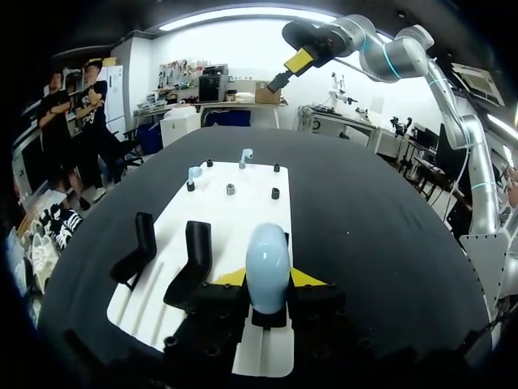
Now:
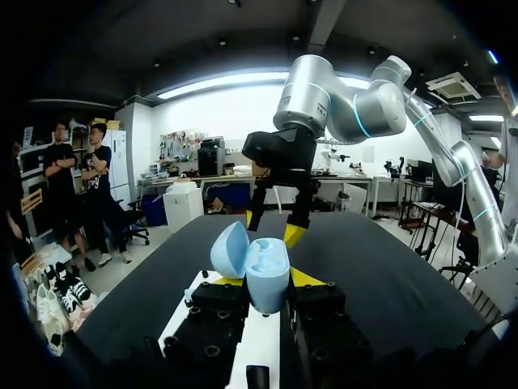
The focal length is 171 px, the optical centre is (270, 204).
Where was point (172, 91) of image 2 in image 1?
[175, 23]
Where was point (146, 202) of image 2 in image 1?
[142, 131]
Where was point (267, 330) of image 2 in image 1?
[275, 212]
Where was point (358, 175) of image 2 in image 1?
[363, 121]
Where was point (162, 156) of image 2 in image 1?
[160, 85]
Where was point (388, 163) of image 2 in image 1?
[395, 119]
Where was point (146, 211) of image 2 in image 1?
[141, 139]
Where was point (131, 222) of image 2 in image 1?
[126, 152]
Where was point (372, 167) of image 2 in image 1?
[378, 118]
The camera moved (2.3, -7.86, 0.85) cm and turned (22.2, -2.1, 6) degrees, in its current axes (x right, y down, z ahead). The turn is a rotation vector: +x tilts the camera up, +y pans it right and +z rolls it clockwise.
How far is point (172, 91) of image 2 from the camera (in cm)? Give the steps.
In image 1: (175, 23)
Lens distortion: too large to triangulate
Depth ≈ 228.3 cm
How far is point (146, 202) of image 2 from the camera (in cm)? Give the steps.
In image 1: (142, 131)
Lens distortion: too large to triangulate
Depth ≈ 246.7 cm
